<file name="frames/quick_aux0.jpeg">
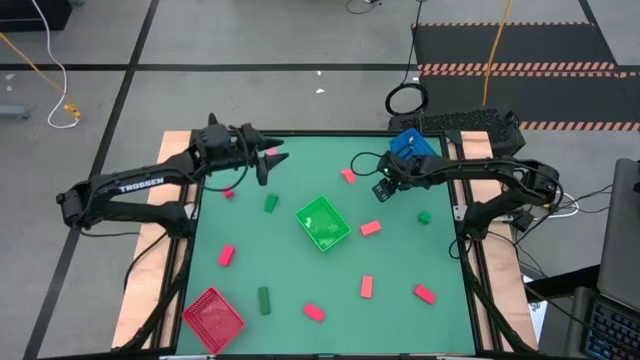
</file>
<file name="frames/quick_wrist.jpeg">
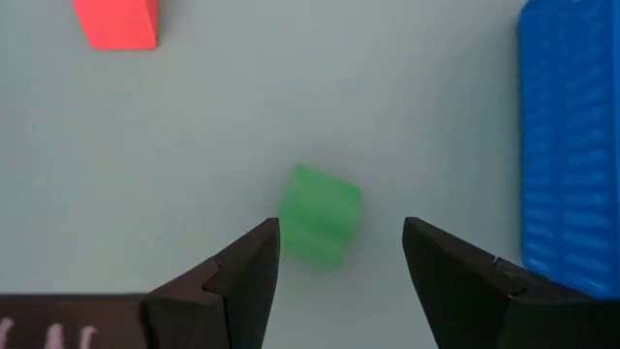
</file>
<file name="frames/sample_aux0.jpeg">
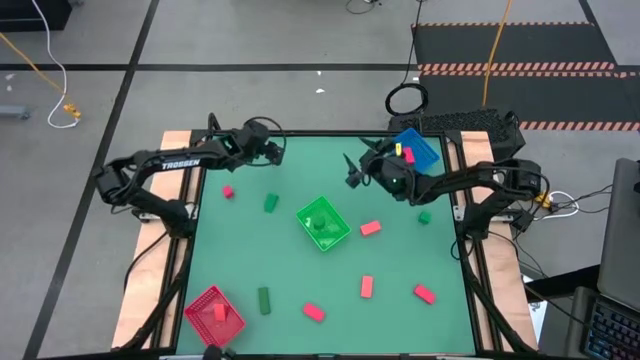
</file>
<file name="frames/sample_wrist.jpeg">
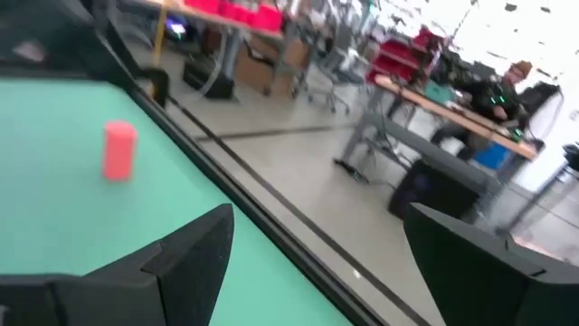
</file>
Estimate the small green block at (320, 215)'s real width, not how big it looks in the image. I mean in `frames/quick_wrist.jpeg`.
3.7 cm.

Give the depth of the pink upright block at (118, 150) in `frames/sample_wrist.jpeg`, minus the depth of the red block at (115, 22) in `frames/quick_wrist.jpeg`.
17.3 cm.

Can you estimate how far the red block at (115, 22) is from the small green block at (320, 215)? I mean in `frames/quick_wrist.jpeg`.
12.4 cm.

